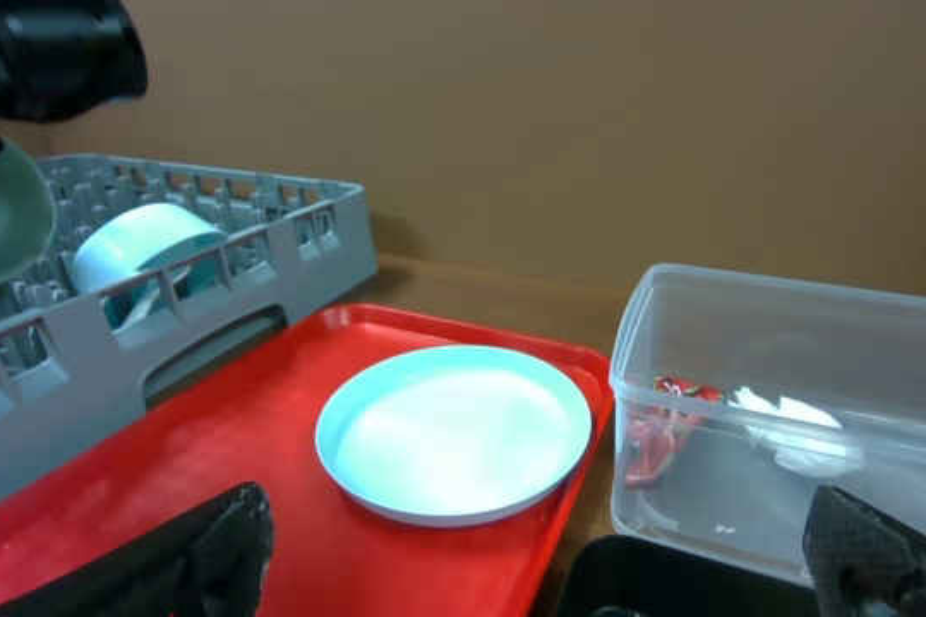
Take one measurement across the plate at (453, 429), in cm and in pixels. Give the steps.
Physical size ≈ 18.1 cm
Edge pixels: (316, 436), (589, 436)
Apparent size = 589 - 316 = 273 px
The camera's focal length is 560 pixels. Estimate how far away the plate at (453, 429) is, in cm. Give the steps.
Distance from the camera = focal length × physical size / apparent size = 560 × 18.1 / 273 = 37.1 cm
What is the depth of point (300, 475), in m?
0.35
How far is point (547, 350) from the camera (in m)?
0.48
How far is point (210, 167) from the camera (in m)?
0.69
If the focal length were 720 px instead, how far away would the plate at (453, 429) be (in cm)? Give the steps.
Distance from the camera = focal length × physical size / apparent size = 720 × 18.1 / 273 = 47.7 cm
